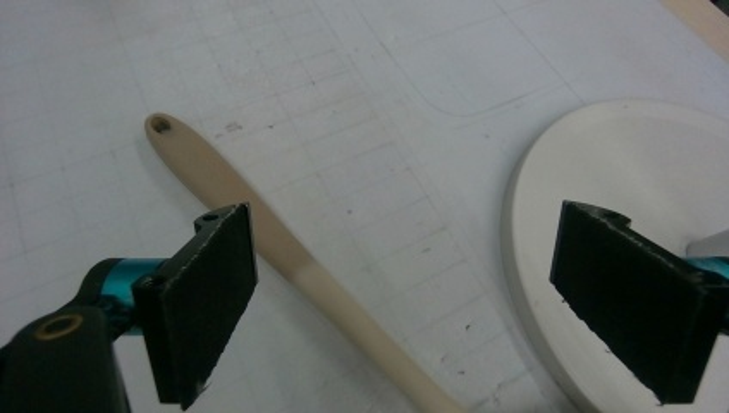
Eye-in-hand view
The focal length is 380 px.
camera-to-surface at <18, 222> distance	17.9 centimeters
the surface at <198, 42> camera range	23.5 centimeters
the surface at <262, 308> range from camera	17.2 centimeters
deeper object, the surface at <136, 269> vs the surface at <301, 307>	the surface at <301, 307>
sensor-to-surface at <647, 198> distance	19.9 centimeters
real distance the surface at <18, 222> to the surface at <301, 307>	14.3 centimeters
